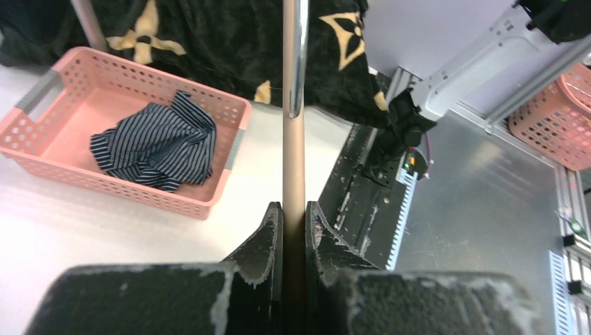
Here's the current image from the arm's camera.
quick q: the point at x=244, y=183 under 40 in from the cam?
Yes
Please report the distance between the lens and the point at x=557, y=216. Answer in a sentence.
The range from the camera to the point at x=557, y=216 is 28.6 in.
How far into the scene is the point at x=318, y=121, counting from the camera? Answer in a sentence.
The point at x=318, y=121 appears at a camera distance of 25.8 in.
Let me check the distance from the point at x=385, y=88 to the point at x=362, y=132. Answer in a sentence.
Going straight from the point at x=385, y=88 to the point at x=362, y=132 covers 7.9 in.
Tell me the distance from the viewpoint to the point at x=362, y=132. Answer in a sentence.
The photo places the point at x=362, y=132 at a depth of 26.9 in.
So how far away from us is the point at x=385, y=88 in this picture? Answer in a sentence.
The range from the camera to the point at x=385, y=88 is 31.8 in.
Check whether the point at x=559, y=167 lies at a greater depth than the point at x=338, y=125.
Yes
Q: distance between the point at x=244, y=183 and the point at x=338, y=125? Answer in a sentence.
distance from the point at x=244, y=183 to the point at x=338, y=125 is roughly 10.1 in
